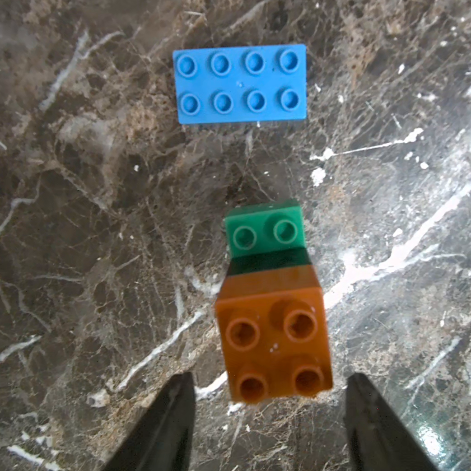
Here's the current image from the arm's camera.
**Estimate the straight-line distance from the gripper tips to the blue square seen at <233, 83>. Give it in millimetres. Digits only.**
124

**How far must the fingertips go to be at the orange square brick seen at <269, 309>, in millimetres? Digits only.**
28

